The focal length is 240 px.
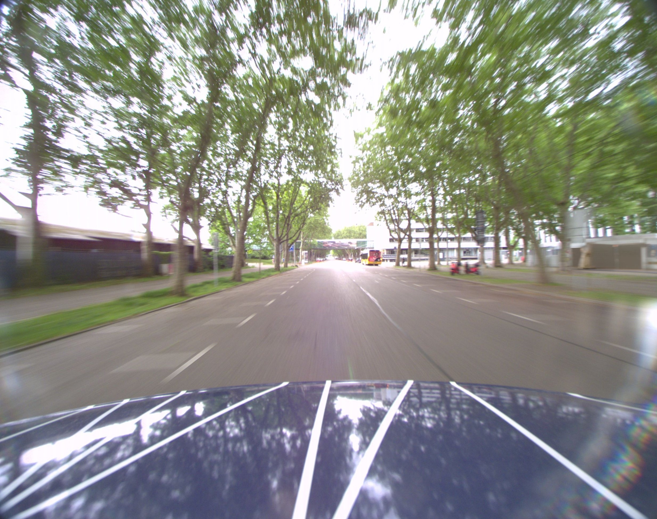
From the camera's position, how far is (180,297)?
11458 millimetres

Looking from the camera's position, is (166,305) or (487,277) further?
(487,277)

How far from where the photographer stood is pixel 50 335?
6261 mm

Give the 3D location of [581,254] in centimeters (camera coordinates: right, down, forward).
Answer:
(2163, -44, 2058)

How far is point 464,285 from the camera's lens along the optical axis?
588 inches

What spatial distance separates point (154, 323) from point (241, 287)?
9.75 meters

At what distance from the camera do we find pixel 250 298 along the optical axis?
437 inches

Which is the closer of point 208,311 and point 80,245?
point 208,311

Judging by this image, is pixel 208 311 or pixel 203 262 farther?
pixel 203 262

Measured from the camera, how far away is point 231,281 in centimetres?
1842

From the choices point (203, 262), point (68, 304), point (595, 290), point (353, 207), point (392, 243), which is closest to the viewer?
point (68, 304)

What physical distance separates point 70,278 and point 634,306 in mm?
26520

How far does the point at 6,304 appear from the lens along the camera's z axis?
30.9ft

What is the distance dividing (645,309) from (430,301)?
6.37 m

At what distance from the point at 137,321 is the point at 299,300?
214 inches

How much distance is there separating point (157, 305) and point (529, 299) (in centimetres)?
1555

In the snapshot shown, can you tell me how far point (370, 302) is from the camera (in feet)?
29.5

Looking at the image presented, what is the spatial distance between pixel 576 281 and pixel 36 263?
29.3m

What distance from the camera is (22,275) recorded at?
11.5 m

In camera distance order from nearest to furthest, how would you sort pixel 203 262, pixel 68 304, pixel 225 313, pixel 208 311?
pixel 225 313 < pixel 208 311 < pixel 68 304 < pixel 203 262

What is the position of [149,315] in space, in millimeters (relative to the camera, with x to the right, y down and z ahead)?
(-6509, 2023, 8837)

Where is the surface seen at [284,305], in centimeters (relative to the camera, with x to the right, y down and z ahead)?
(-156, 167, 874)

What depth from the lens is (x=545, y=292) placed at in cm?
1139
